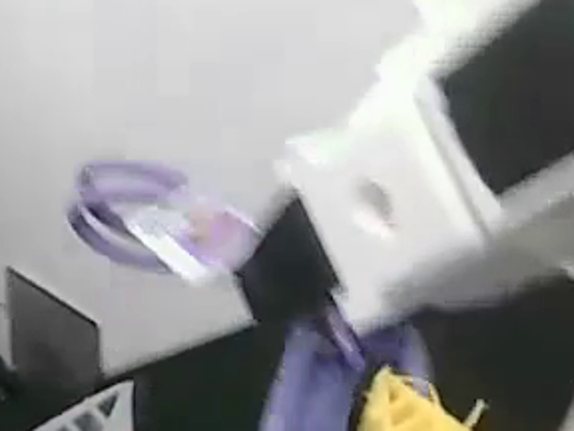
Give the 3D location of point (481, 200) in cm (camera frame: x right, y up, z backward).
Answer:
(3.2, 0.3, -15.5)

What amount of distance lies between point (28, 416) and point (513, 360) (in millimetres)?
294

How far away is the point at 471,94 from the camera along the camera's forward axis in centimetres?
15.1

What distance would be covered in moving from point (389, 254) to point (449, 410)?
1.237 feet

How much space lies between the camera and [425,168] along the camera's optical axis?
162 millimetres

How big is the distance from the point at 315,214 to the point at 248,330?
1.339ft

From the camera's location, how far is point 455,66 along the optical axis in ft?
0.499

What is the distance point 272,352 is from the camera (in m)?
0.567

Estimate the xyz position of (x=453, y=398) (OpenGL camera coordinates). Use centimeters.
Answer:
(9.5, -10.5, -53.9)

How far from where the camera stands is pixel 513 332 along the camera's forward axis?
0.609m

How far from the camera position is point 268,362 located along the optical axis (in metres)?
0.558

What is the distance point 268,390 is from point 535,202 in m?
0.402

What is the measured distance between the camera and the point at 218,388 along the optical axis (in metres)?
0.533

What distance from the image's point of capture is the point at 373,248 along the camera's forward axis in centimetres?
17.6

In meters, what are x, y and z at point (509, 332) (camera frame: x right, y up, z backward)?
(0.143, -0.075, -0.608)

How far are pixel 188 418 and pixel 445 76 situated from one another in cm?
38.6

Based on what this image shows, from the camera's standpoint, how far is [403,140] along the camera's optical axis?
0.165 metres
